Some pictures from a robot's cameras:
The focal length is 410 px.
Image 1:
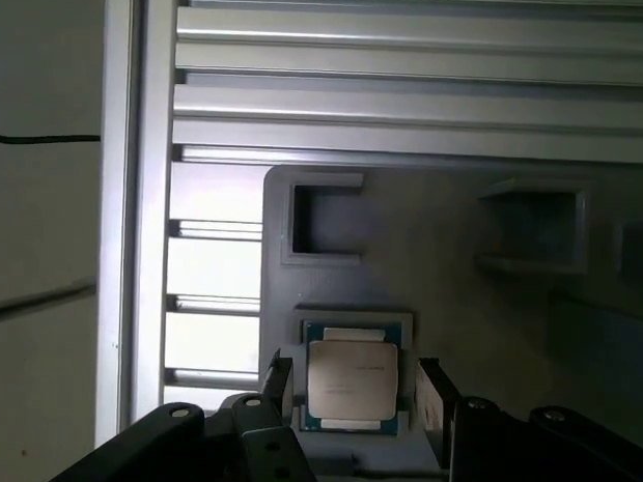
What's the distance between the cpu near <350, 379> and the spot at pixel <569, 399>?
~115 mm
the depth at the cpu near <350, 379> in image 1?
~193 mm
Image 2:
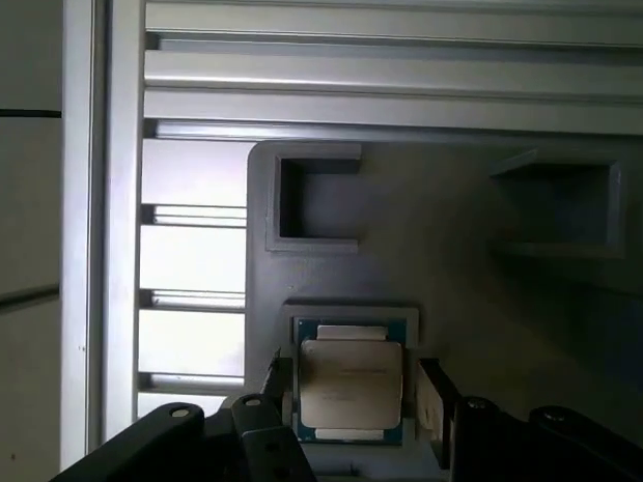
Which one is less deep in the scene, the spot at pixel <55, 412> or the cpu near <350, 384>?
The cpu near <350, 384>
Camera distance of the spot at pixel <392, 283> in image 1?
~206 mm
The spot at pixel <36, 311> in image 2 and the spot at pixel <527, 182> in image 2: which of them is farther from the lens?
The spot at pixel <36, 311> in image 2
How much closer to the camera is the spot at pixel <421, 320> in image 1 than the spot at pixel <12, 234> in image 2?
823 mm
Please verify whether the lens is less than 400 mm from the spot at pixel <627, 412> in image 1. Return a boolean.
True
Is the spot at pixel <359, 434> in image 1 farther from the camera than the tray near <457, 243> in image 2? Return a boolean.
True
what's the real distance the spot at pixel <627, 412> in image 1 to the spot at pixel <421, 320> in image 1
~116 mm
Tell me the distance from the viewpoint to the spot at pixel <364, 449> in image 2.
~184 mm
